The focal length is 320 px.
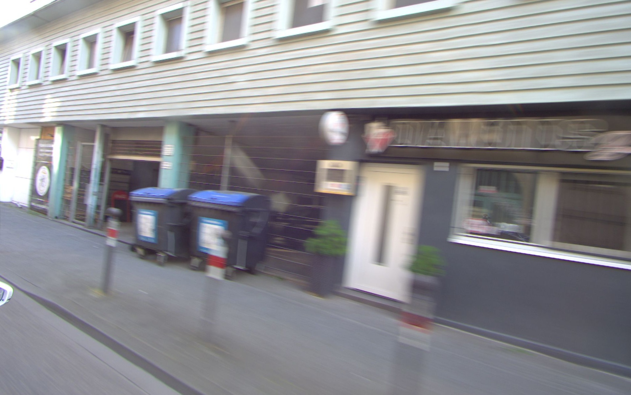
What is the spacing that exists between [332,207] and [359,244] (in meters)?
0.75

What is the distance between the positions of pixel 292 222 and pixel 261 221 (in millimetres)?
604

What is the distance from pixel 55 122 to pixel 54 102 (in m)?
0.67

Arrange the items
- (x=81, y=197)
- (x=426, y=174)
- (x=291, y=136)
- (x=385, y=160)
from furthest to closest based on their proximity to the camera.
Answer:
1. (x=81, y=197)
2. (x=291, y=136)
3. (x=385, y=160)
4. (x=426, y=174)

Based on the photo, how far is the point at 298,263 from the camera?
875cm

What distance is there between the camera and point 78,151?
1047 centimetres

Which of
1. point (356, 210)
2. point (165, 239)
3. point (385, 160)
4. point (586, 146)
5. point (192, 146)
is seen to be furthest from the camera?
point (192, 146)

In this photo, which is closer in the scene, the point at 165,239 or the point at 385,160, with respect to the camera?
the point at 385,160

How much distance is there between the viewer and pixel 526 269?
408 cm

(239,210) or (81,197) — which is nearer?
(239,210)

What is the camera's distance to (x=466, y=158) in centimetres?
444

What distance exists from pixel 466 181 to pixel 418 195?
0.68 meters

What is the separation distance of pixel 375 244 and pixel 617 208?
3054 millimetres

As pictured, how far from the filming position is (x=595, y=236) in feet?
12.7

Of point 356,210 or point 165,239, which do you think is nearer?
point 356,210

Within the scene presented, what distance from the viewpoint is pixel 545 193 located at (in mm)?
5108

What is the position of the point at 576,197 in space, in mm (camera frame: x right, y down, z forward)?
(3196, -111, 3986)

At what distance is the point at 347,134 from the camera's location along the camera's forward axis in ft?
17.7

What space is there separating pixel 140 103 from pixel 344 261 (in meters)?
6.44

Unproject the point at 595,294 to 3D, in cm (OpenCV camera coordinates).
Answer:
(323, 98, 376)

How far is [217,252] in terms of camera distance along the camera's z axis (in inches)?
216

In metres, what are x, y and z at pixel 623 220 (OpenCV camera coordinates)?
(3.51, 0.15, 3.72)

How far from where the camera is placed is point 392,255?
17.1 ft
